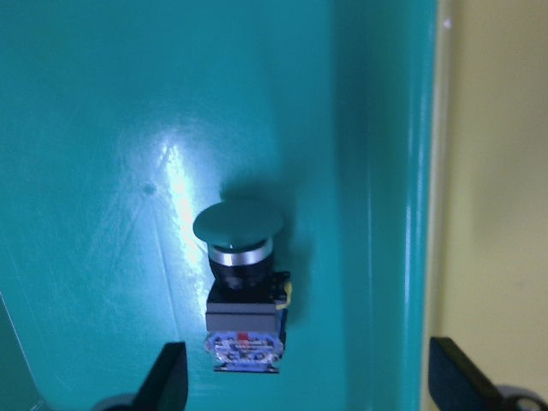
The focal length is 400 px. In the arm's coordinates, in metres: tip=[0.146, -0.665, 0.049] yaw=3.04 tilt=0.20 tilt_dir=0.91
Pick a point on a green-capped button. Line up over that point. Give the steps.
Green-capped button: pixel (236, 224)
Going straight down, the gripper lands at: (308, 291)
Offset right in the picture: about -0.030 m
Offset up in the picture: about 0.045 m
Picture right, in the arm's axes = (cos(yaw), sin(yaw)) = (cos(3.04), sin(3.04)) = (-0.995, 0.101)
Picture up, in the arm's axes = (-sin(yaw), cos(yaw)) = (-0.101, -0.995)
Move = offset right * picture right + offset up * picture up = -0.030 * (-0.995, 0.101) + 0.045 * (-0.101, -0.995) = (0.025, -0.048) m
New position = tip + move = (0.146, -0.665) + (0.025, -0.048) = (0.171, -0.713) m
Length of the move = sqrt(0.025^2 + (-0.048)^2) = 0.054 m
Lined up to begin with (within 0.02 m)? 0.054 >= 0.02, so no
